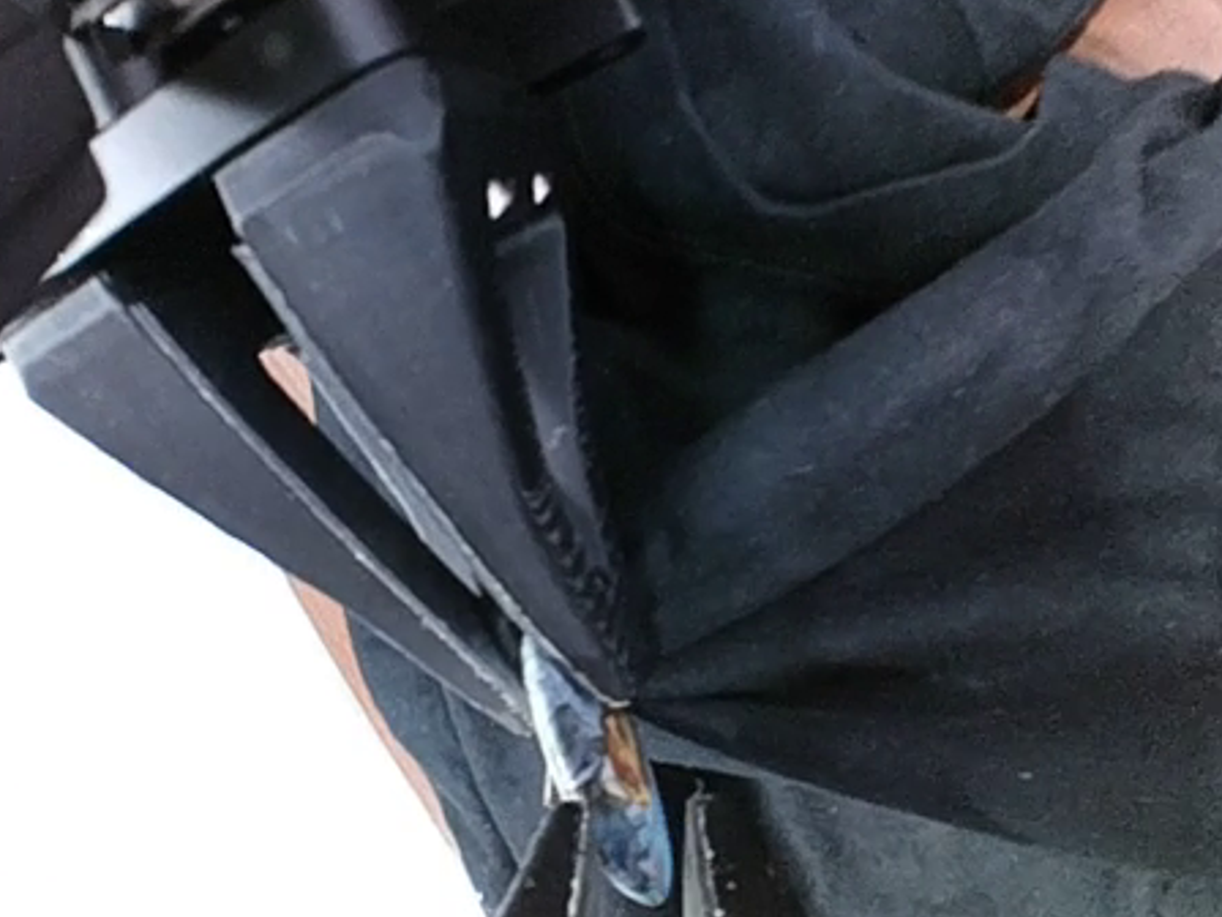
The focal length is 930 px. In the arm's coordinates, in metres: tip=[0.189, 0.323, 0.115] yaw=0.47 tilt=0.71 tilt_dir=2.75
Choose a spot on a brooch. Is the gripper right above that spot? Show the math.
Brooch: at (620, 822)
Where the gripper would land: (664, 826)
Error right in the picture ≈ -0.004 m
Error up in the picture ≈ 0.000 m
Picture right, in the arm's axes = (cos(yaw), sin(yaw)) = (cos(0.47), sin(0.47)) = (0.892, 0.453)
Picture up, in the arm's axes = (-sin(yaw), cos(yaw)) = (-0.453, 0.892)
Move = error right × picture right + error up × picture up = -0.004 × (0.892, 0.453) + 0.000 × (-0.453, 0.892) = (-0.004, -0.002) m
Goal = tip + move = (0.189, 0.323) + (-0.004, -0.002) = (0.185, 0.321) m
Distance to move = √((-0.004)² + (-0.002)²) = 0.004 m
Lined up (within 0.02 m)? 0.004 < 0.02, so yes
